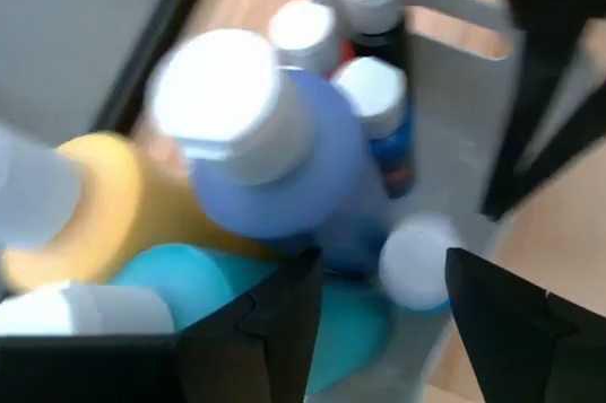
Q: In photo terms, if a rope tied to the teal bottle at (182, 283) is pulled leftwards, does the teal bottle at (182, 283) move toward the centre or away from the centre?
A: away from the centre
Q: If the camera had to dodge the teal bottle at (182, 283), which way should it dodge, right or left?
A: right
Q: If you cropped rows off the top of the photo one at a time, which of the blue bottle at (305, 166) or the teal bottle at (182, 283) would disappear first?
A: the blue bottle
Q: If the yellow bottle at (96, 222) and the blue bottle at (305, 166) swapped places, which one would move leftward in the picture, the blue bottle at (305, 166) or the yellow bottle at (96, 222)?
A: the blue bottle
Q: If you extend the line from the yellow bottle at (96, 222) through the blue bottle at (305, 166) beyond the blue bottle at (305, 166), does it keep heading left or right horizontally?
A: right
